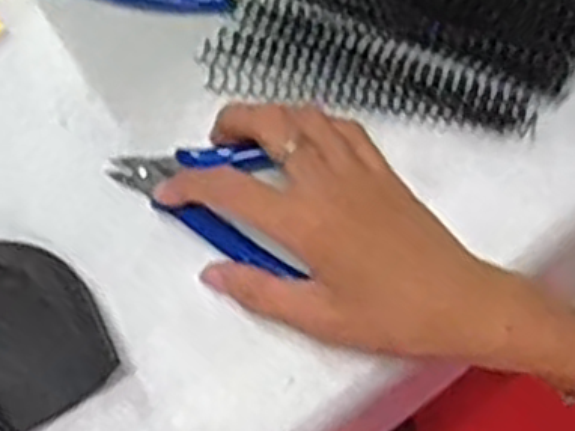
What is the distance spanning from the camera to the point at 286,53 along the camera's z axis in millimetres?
479

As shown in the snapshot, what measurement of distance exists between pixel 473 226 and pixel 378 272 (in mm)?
62

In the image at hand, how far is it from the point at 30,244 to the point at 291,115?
0.137 m

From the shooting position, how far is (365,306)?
1.353ft

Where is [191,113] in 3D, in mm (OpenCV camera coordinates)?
(-45, -49, 482)

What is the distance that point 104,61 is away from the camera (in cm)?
49.9

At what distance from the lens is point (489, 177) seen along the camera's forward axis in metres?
0.453

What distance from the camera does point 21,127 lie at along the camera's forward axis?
1.641ft

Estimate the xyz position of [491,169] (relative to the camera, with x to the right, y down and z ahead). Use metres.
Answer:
(0.096, -0.022, 0.454)

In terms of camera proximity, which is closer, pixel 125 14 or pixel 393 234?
pixel 393 234

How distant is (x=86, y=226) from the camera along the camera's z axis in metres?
0.481

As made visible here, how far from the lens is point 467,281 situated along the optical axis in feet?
1.374

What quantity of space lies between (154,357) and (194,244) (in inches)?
2.17

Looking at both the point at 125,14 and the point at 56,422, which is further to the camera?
the point at 125,14

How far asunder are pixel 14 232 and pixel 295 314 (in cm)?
14.6

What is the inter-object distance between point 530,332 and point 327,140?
4.88 inches

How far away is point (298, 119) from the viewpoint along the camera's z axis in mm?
444

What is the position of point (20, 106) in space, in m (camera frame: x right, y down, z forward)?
(-0.131, -0.054, 0.503)

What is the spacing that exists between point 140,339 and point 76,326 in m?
0.029

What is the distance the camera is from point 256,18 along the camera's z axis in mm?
484
